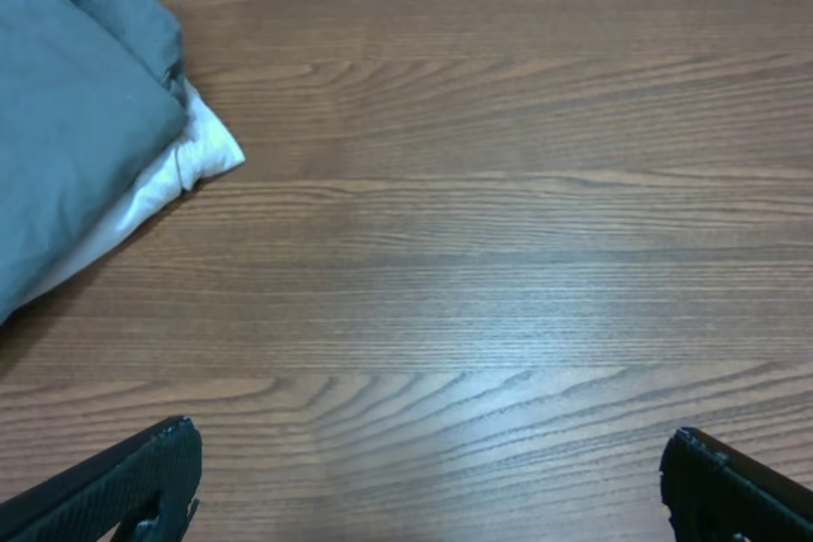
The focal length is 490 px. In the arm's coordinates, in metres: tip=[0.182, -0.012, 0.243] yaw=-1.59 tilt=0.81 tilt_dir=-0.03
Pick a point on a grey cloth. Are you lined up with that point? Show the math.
Grey cloth: pixel (66, 95)
Going straight down, the gripper lands at: (428, 451)
Error right in the image ≈ -0.249 m
Error up in the image ≈ 0.224 m
Image right, in the arm's axes = (cos(yaw), sin(yaw)) = (cos(-1.59), sin(-1.59)) = (-0.019, -1.000)
Image up, in the arm's axes = (-sin(yaw), cos(yaw)) = (1.000, -0.019)
Move = error right · image right + error up · image up = -0.249 · (-0.019, -1.000) + 0.224 · (1.000, -0.019) = (0.229, 0.245) m
Goal = tip + move = (0.182, -0.012) + (0.229, 0.245) = (0.411, 0.233) m
Distance to move = √(0.229² + 0.245²) = 0.335 m
Lined up (within 0.02 m)? 0.335 ≥ 0.02, so no
